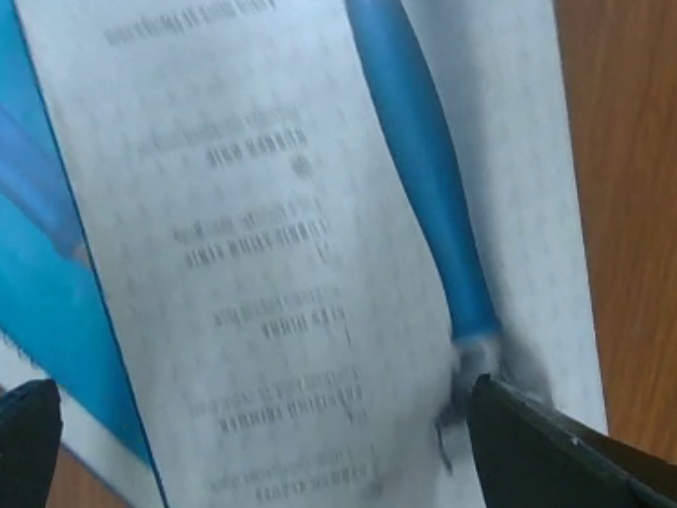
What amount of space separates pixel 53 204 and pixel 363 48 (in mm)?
90

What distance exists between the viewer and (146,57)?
5.78 inches

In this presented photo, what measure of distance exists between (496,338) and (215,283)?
0.07 m

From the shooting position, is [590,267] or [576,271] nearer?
[576,271]

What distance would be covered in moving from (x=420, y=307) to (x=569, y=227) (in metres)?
0.04

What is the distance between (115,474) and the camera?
195 mm

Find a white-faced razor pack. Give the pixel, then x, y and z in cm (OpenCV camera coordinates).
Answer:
[291, 280], at (-1.1, 0.6, 15.9)

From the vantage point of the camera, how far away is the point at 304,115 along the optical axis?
0.506ft

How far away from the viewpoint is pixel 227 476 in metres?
0.16

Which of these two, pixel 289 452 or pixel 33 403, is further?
pixel 289 452

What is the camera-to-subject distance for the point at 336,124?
0.512 ft

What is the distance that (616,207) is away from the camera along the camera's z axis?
24.3 cm

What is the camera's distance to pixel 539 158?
16.7cm

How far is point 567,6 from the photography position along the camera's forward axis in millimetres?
230

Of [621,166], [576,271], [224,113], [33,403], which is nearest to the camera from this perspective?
[33,403]

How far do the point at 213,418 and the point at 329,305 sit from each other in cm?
3.7

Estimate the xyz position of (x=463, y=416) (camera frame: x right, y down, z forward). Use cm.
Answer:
(3.0, 3.9, 17.3)

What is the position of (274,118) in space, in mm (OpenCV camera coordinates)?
(-14, -28, 153)
